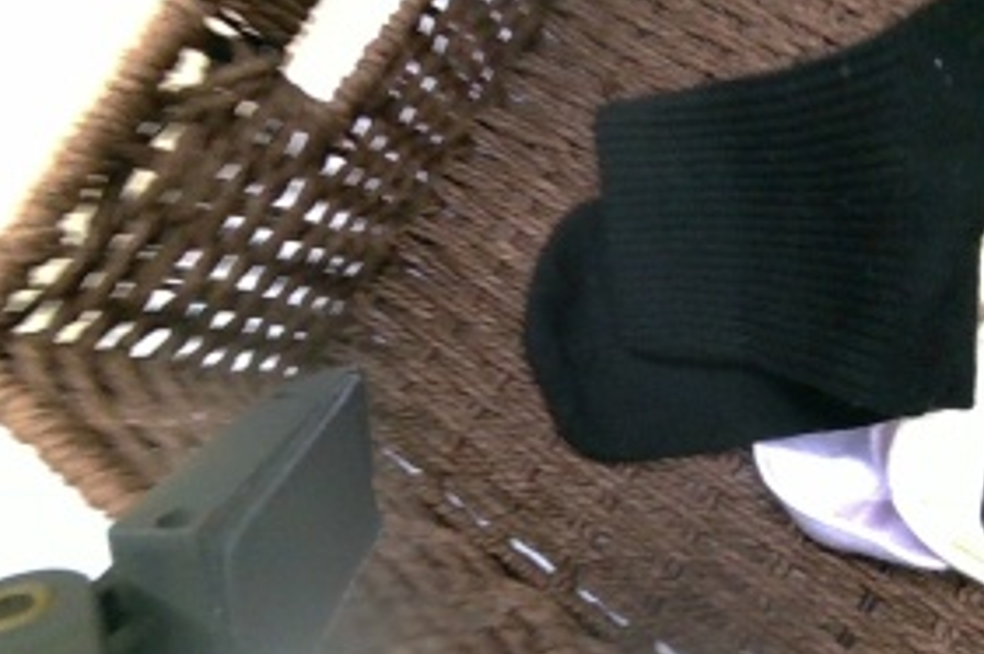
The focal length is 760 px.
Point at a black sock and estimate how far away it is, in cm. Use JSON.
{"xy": [807, 187], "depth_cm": 17.5}
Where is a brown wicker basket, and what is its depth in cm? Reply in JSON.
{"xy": [600, 617], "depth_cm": 22.8}
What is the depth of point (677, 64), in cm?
25.7
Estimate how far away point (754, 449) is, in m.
0.22
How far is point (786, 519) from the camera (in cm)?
22.4
